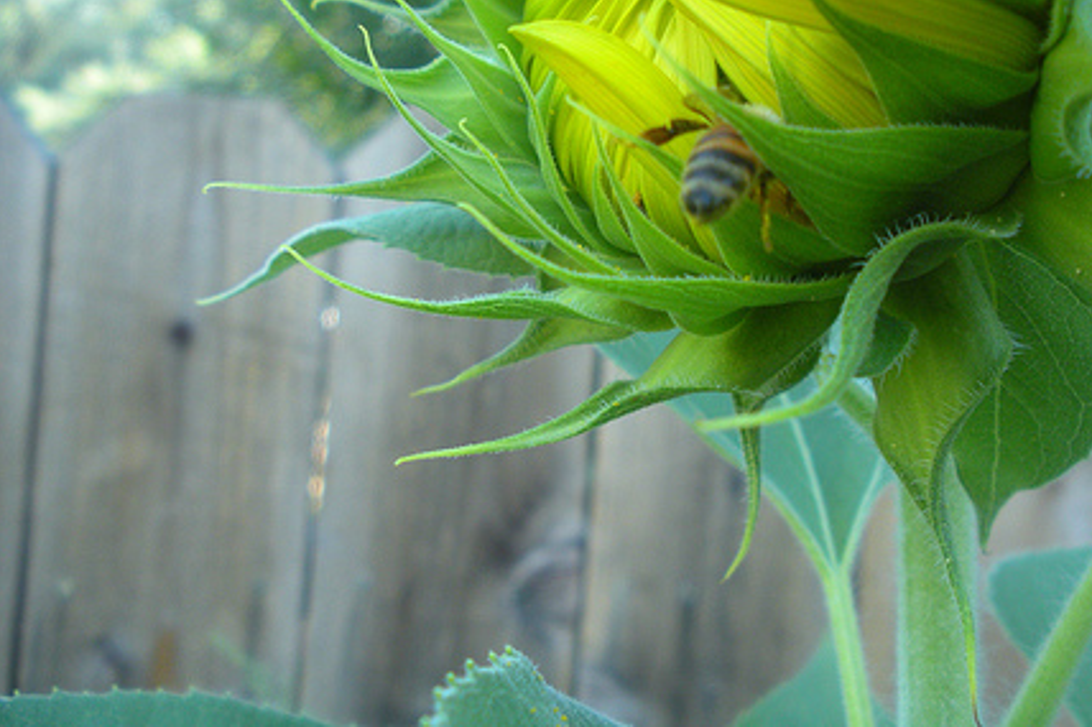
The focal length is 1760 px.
**What does the weathered fence plank near column 174, row 409 measure across, in cm? No need to be exact. Format: JSON**
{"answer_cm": 12}

**what is distance of the weathered fence plank near column 174, row 409 to the camera
Measure in cm. No need to be exact. Format: JSON**
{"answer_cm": 82}

